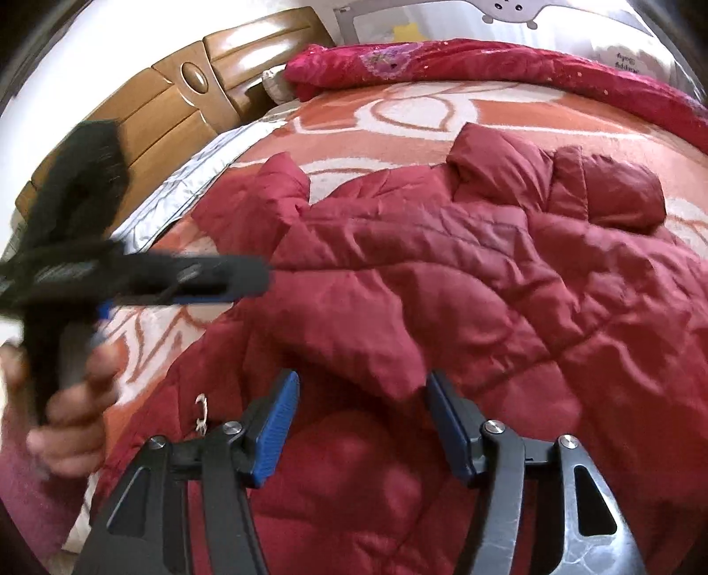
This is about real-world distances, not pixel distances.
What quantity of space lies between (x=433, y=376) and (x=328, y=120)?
0.683m

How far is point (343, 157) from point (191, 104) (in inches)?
35.80

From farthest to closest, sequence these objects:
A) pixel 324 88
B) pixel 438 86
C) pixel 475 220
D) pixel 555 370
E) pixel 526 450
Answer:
pixel 324 88 → pixel 438 86 → pixel 475 220 → pixel 555 370 → pixel 526 450

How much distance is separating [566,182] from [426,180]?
0.141 metres

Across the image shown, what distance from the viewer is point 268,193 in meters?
0.256

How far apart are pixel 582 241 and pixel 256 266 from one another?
17.5 centimetres

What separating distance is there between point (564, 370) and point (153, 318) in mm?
468

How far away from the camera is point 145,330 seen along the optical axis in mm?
321

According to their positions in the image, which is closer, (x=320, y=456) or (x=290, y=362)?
(x=320, y=456)

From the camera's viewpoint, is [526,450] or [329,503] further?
[329,503]

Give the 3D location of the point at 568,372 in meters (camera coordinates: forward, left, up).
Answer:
(0.090, -0.097, -0.037)

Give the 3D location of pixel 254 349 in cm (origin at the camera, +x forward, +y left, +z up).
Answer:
(17.5, 6.8, -4.2)

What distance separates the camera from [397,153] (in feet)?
1.225

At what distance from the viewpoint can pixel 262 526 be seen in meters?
0.099

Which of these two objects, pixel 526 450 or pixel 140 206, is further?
pixel 140 206

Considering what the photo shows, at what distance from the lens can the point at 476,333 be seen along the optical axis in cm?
11.4

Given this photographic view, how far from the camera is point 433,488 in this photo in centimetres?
9.6

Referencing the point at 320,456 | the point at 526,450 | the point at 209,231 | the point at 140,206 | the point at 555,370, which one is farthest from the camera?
the point at 140,206

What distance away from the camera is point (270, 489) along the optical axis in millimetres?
114

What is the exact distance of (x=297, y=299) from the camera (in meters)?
0.150

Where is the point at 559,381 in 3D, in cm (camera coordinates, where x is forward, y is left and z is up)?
(9.1, -9.2, -4.1)

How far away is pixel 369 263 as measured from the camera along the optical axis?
0.155 metres

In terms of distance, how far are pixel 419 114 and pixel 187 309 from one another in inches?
20.99
